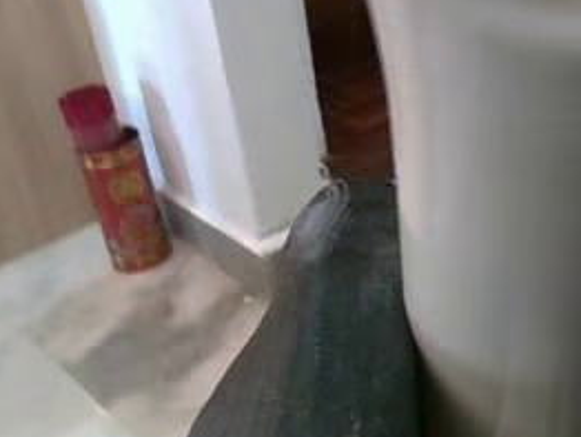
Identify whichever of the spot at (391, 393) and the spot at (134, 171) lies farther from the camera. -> Ranking the spot at (391, 393) and the spot at (134, 171) by depth, the farther comes out as the spot at (134, 171).
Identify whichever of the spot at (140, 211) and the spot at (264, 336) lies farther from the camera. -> Ranking the spot at (140, 211) and the spot at (264, 336) by depth, the farther comes out as the spot at (140, 211).
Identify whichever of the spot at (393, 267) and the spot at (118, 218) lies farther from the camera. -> Ranking the spot at (393, 267) and the spot at (118, 218) by depth, the farther comes out as the spot at (118, 218).
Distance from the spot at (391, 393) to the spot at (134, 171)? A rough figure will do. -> Taking depth into account, the spot at (134, 171) and the spot at (391, 393) are 1405 mm apart.
